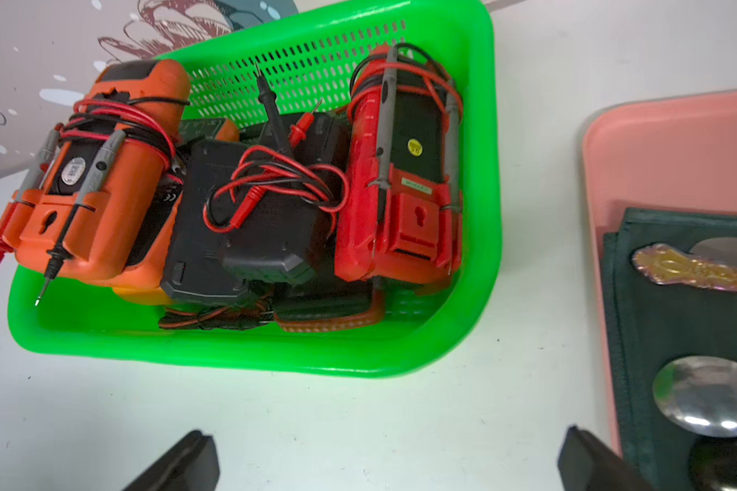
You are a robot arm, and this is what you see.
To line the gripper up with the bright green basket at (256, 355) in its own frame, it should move 0.071 m to the left and 0.052 m down.
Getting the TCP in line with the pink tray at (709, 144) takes 0.226 m to the right and 0.030 m up.
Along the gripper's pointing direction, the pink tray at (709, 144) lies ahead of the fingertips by 0.198 m.
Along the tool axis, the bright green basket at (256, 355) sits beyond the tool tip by 0.087 m.
